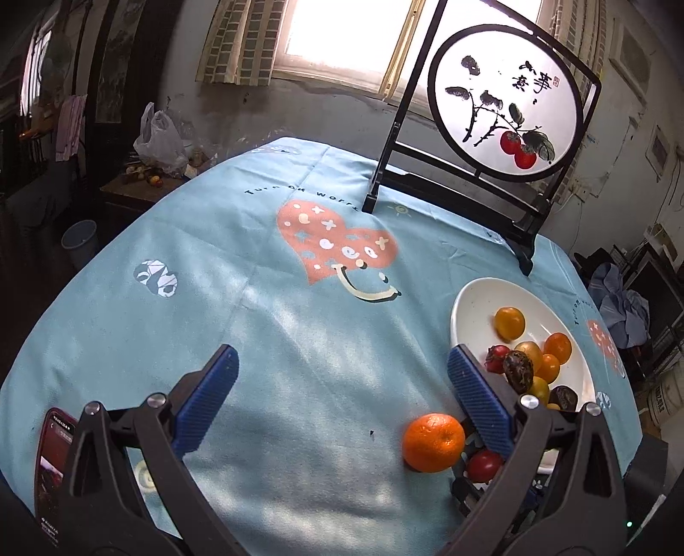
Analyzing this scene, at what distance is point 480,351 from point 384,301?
12.0 centimetres

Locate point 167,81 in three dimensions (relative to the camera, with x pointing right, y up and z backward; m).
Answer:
(-0.894, 0.970, -0.854)

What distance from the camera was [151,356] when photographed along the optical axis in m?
0.152

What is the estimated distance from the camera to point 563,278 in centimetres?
46.0

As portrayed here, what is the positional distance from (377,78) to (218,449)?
115.3 cm

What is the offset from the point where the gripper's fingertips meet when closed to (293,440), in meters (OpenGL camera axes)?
(-0.032, -0.079, -0.018)

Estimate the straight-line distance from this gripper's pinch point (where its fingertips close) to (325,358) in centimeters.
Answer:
8.1

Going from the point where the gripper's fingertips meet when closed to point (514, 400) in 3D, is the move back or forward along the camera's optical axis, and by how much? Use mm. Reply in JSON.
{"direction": "back", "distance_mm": 63}

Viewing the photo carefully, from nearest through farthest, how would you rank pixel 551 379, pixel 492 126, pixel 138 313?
pixel 138 313 → pixel 551 379 → pixel 492 126

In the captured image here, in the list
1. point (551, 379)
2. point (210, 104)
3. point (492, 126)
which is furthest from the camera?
point (210, 104)

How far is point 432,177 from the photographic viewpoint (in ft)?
3.282

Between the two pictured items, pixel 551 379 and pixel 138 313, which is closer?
pixel 138 313

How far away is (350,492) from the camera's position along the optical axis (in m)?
0.128

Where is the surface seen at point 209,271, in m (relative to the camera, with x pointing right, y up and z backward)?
(-0.125, -0.001, -0.226)

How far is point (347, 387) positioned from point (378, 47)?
1134mm

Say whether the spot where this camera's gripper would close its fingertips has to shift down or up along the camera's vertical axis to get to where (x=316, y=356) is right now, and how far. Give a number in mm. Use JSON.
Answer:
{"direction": "down", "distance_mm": 33}

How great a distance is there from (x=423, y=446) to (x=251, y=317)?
0.541 feet

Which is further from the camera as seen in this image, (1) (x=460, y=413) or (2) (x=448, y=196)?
(2) (x=448, y=196)

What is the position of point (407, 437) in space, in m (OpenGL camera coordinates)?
(0.045, -0.116, -0.153)

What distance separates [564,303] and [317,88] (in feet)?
3.563

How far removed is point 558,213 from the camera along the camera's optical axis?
3.059ft

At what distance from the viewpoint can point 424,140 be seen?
0.941 meters

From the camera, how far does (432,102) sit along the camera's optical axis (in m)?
0.372

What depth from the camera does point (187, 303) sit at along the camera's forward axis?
0.637 ft

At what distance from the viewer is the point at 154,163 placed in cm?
78.6

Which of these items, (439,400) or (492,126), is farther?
(492,126)

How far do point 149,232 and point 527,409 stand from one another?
12.89 inches
